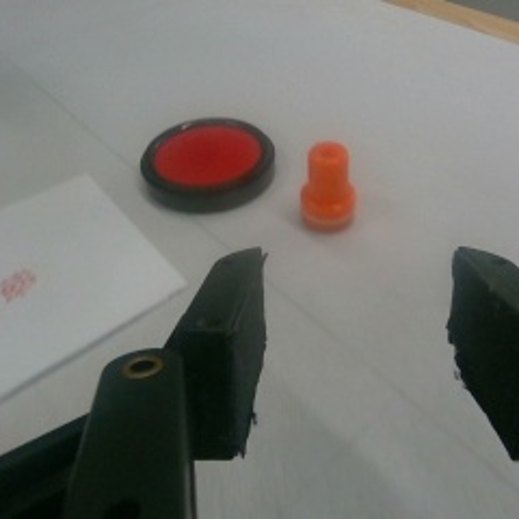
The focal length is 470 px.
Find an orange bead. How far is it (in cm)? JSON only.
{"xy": [329, 193], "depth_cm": 20.9}
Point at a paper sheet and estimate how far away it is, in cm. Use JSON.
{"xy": [1, 297], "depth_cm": 19.4}
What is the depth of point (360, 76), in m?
0.329
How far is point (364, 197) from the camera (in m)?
0.236
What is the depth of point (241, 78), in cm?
32.9
